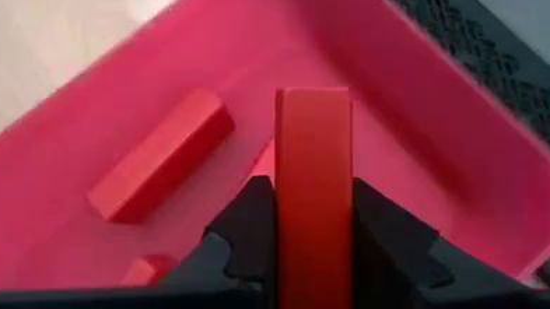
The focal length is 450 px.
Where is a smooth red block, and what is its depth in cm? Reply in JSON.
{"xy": [193, 129], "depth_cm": 16.6}
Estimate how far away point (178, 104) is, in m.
0.181
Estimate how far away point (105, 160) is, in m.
0.175
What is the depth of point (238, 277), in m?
0.060
